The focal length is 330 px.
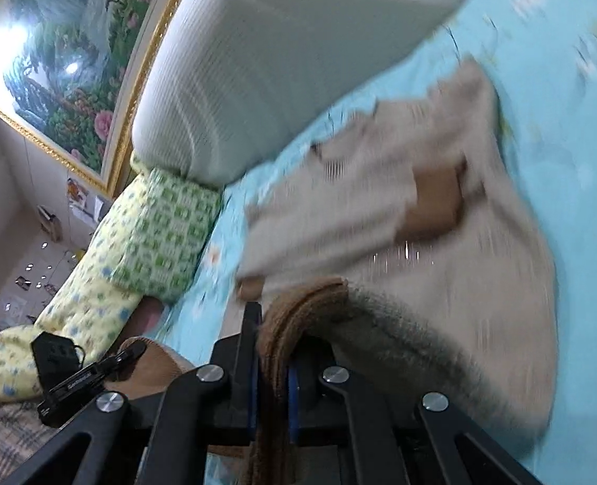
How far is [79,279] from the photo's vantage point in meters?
0.78

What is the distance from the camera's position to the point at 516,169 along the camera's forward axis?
8.62 inches

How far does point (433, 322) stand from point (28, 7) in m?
1.44

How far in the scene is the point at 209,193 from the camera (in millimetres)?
863

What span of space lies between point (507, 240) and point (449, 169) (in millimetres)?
93

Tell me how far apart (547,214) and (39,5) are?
139.7 cm

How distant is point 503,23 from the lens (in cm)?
27.6

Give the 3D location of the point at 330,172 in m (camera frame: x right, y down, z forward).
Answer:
(0.049, -0.106, 0.491)

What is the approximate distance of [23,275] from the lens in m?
2.07

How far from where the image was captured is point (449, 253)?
25.0 cm

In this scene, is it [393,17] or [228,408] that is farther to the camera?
[393,17]

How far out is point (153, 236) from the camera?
78.7 centimetres

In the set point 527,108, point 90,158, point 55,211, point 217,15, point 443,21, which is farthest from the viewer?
point 55,211

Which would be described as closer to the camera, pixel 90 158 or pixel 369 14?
pixel 369 14

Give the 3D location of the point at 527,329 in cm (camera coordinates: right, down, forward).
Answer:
(14.0, 5.3, 15.7)

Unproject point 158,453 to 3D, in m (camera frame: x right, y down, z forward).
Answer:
(-0.025, 0.041, 0.049)

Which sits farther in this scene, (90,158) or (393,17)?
(90,158)

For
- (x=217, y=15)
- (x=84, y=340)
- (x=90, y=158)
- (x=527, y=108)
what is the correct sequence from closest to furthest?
1. (x=527, y=108)
2. (x=217, y=15)
3. (x=84, y=340)
4. (x=90, y=158)

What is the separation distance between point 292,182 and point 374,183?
0.23 meters

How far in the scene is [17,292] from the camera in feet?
6.58

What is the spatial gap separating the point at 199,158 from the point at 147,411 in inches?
31.45

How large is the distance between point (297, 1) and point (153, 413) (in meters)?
0.56

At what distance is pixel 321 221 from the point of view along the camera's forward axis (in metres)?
0.41
